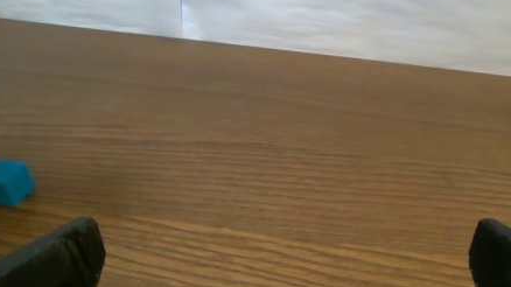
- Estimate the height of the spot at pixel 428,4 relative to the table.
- 10.2 centimetres
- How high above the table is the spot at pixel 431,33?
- 5.7 centimetres
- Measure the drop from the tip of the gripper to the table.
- 16.9 centimetres
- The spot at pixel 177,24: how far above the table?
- 2.4 centimetres
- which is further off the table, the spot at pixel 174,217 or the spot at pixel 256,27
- The spot at pixel 256,27
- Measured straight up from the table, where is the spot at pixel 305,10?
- 7.2 centimetres
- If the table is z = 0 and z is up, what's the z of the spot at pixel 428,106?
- 0.0 centimetres
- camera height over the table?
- 24.8 centimetres
